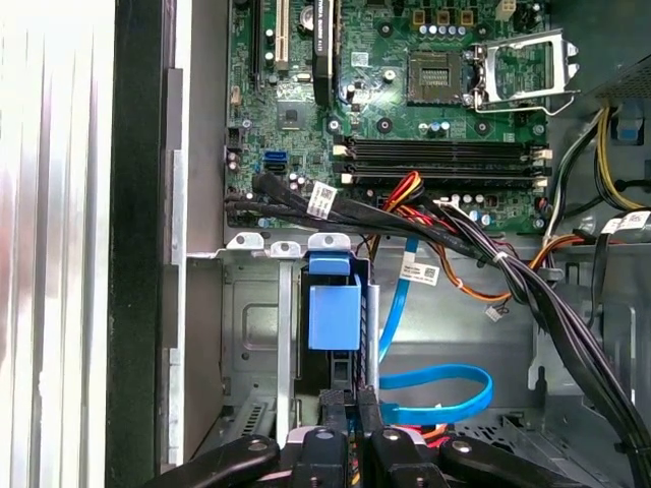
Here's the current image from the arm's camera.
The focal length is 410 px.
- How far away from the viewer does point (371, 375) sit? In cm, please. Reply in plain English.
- Close to 17.5 cm.
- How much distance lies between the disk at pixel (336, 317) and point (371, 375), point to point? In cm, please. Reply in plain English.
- Straight line: 3.3 cm.
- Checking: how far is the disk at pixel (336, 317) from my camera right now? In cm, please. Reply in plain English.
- About 16.5 cm.
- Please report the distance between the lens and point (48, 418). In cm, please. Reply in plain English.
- Roughly 32.0 cm.
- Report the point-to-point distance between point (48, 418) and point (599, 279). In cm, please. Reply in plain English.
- About 40.9 cm, straight-line.
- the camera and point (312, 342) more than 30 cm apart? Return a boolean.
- false
